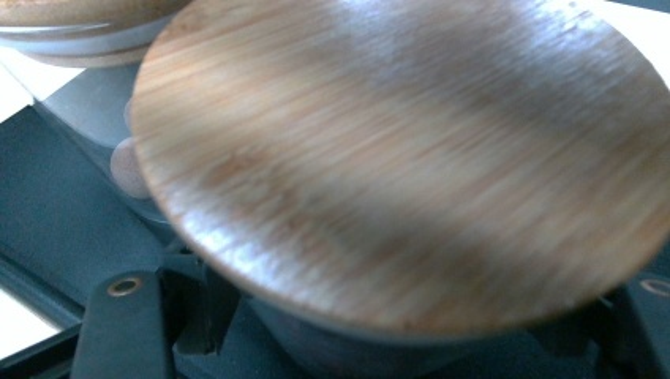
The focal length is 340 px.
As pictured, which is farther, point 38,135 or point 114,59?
point 38,135

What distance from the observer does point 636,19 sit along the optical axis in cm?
24.8

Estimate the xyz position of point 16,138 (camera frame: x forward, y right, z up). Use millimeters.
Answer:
(154, -143, 23)

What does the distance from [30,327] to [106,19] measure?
113 millimetres

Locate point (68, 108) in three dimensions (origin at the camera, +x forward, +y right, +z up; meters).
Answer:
(0.083, -0.064, 0.020)

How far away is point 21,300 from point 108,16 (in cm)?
9.6

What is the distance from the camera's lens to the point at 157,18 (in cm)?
6.8

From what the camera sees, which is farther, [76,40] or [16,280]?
[16,280]

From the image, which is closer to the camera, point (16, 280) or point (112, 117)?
point (112, 117)

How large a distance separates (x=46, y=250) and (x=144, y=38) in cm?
9.3

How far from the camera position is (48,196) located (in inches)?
5.36

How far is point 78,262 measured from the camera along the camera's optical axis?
0.115 metres

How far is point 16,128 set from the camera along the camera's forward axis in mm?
157

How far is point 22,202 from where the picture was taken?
136mm

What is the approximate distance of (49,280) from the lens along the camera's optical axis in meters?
0.113

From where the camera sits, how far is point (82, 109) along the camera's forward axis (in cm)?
8.3

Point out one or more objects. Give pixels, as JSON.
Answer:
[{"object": "round wooden lid", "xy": [403, 157]}]

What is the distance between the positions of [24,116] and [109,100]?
12.3 cm
